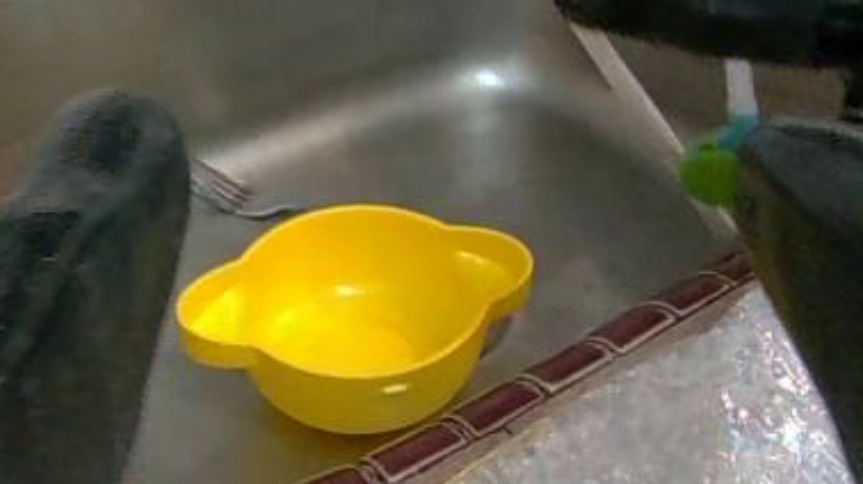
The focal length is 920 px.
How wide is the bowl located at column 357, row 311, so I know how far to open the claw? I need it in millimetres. 113 millimetres
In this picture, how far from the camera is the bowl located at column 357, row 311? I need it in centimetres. 38.5 centimetres
